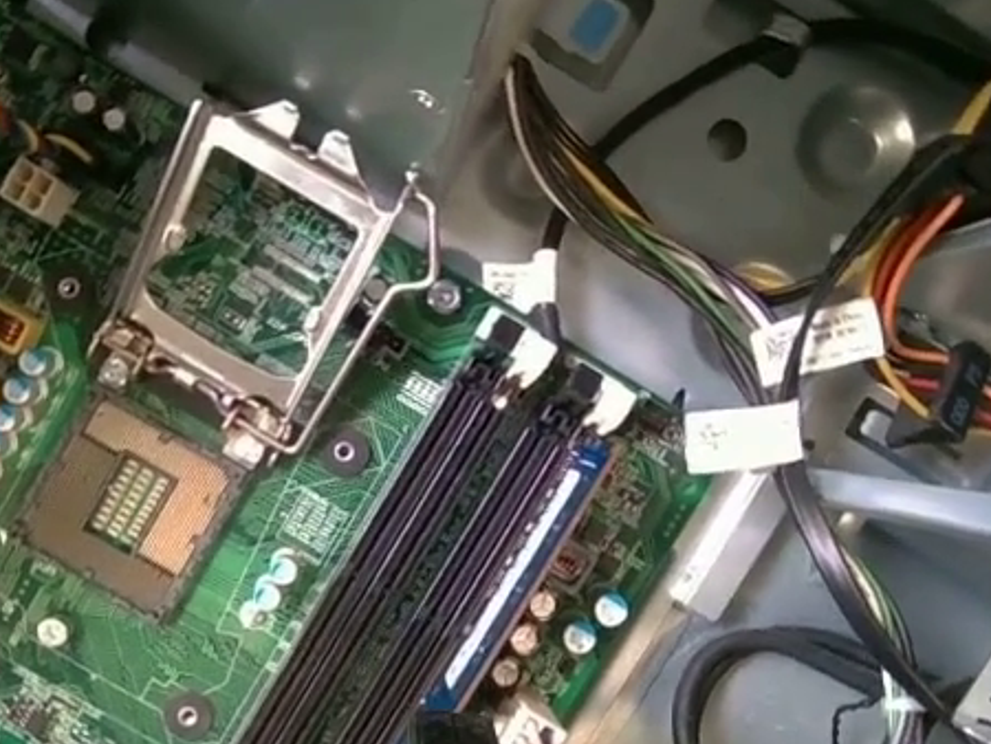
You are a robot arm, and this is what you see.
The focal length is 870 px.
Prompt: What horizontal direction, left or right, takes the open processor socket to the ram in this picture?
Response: Right.

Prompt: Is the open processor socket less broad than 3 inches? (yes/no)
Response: Yes.

